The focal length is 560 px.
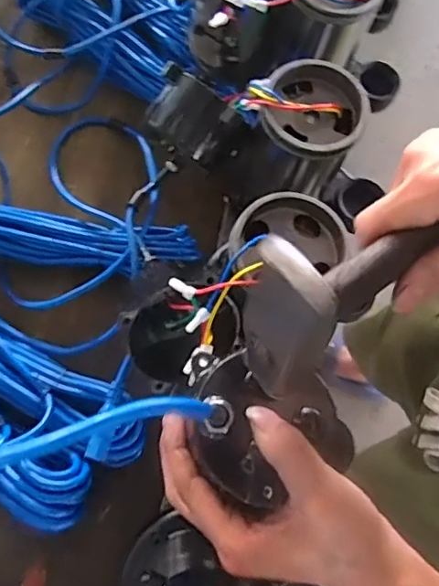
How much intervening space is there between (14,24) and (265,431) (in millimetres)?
620

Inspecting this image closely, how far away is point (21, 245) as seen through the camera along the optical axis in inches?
21.75

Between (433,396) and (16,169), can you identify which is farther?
(16,169)

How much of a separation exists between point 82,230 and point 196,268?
151mm

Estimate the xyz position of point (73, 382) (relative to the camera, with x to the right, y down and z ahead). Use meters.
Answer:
(-0.136, 0.080, 0.530)

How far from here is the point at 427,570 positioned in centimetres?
34.4

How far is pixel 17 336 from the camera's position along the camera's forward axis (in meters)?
0.542

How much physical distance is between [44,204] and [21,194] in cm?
3.6

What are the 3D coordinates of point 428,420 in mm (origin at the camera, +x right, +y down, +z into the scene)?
(184, 109, 521)

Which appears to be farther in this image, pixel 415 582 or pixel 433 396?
pixel 433 396

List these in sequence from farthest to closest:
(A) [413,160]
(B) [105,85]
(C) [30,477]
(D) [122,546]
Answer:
(B) [105,85] → (D) [122,546] → (C) [30,477] → (A) [413,160]

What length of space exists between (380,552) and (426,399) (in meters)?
0.229

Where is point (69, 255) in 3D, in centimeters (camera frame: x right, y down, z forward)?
(-15.0, -3.9, 55.4)

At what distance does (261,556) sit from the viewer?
326 millimetres

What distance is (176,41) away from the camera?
0.611 meters

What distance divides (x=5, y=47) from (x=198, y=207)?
0.312 meters

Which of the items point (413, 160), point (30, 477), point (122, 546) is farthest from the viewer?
point (122, 546)

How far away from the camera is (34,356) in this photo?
0.537 m

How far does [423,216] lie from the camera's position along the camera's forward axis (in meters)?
0.279

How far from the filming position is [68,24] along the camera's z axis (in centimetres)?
63.0

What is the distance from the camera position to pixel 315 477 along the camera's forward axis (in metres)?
0.315
